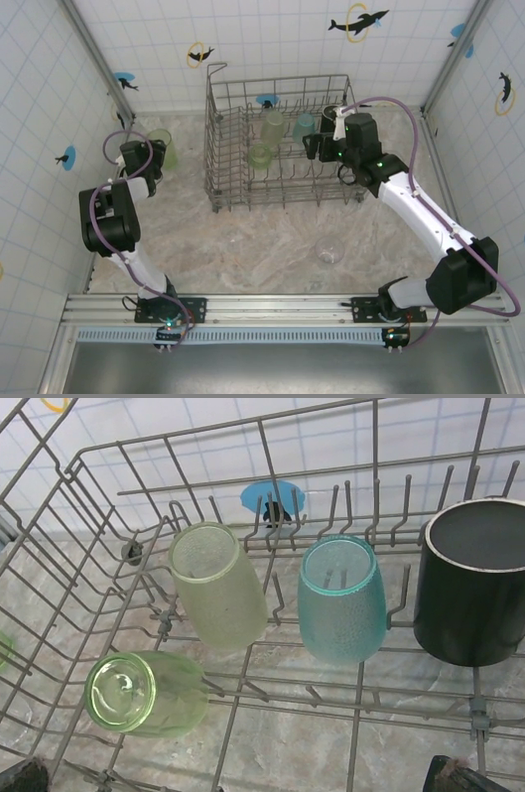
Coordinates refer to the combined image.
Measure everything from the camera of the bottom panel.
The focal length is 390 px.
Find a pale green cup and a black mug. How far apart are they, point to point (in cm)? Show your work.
Pale green cup: at (218, 588), depth ≈ 30.6 cm
Black mug: at (482, 581), depth ≈ 24.6 cm
Difference across the image ≈ 16.9 cm
Depth difference = 30.6 - 24.6 = 6.0 cm
Total distance = √(difference across the image² + depth difference²) = √(16.9² + 6.0²) = 17.9 cm
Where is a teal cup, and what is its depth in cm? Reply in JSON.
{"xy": [341, 601], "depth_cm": 27.9}
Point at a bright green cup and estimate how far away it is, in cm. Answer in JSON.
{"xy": [145, 692], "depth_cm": 30.4}
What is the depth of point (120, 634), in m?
0.509
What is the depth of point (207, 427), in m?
0.430
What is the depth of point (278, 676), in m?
0.404
